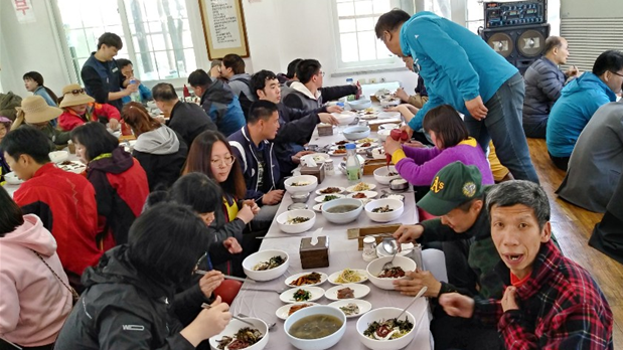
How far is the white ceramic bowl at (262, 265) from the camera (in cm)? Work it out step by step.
Edges: (242, 268), (288, 262)
Physical size ~ 20.0 cm
Size in the image = sqrt((288 - 242)**2 + (268 - 262)**2) = 46 px
Focal length ~ 530 px
Depth = focal length * physical size / size in the image = 530 * 20.0 / 46 = 230.4 cm
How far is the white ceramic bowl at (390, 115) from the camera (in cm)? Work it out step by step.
Edges: (377, 115), (400, 115)
Physical size ~ 23.2 cm
Size in the image = 400 - 377 = 23 px
Depth = focal length * physical size / size in the image = 530 * 23.2 / 23 = 534.6 cm
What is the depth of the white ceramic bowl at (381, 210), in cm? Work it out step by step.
Edges: (364, 210), (403, 210)
Physical size ~ 20.6 cm
Size in the image = 403 - 364 = 39 px
Depth = focal length * physical size / size in the image = 530 * 20.6 / 39 = 279.9 cm
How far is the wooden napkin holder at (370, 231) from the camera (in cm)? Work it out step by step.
Edges: (346, 231), (400, 225)
Physical size ~ 25.4 cm
Size in the image = sqrt((400 - 346)**2 + (231 - 225)**2) = 54 px
Depth = focal length * physical size / size in the image = 530 * 25.4 / 54 = 249.3 cm
